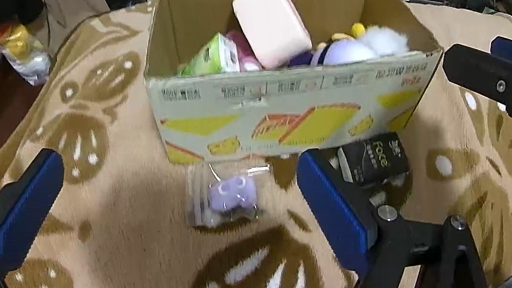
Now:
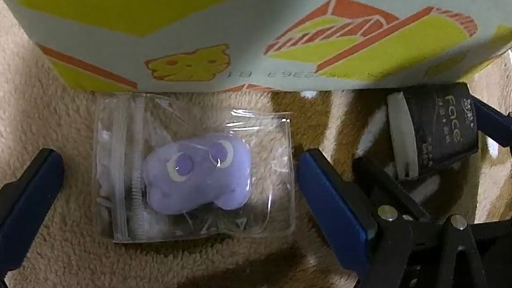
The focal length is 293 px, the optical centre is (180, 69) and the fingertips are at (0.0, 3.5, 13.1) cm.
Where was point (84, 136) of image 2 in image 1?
[180, 184]
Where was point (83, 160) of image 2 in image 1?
[180, 193]
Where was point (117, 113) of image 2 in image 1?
[195, 172]
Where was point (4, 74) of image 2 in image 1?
[132, 159]
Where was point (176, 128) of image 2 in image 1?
[221, 175]
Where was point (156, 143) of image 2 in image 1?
[212, 182]
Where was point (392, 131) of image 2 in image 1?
[341, 168]
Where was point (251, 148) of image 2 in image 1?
[255, 180]
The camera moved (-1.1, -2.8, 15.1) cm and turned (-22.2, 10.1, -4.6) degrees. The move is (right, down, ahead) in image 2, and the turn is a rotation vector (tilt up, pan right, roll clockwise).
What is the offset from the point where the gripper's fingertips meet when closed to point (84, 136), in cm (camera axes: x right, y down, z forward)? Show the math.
Same point in image 1: (180, 184)
Lens distortion: too large to triangulate
Depth ≈ 11.5 cm
Right of the camera ≈ -4.0 cm
Down from the camera ≈ 2.8 cm
From the fingertips = (right, down, depth) − fingertips = (-4.0, 2.8, 11.5) − (0.0, 3.5, 13.1) = (-4.0, -0.7, -1.6) cm
Between the fingers? maybe
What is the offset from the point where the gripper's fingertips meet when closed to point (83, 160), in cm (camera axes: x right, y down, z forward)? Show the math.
Same point in image 1: (180, 193)
Lens distortion: too large to triangulate
Depth ≈ 11.1 cm
Right of the camera ≈ -4.0 cm
Down from the camera ≈ 3.7 cm
From the fingertips = (right, down, depth) − fingertips = (-4.0, 3.7, 11.1) − (0.0, 3.5, 13.1) = (-4.0, 0.2, -2.0) cm
Between the fingers? maybe
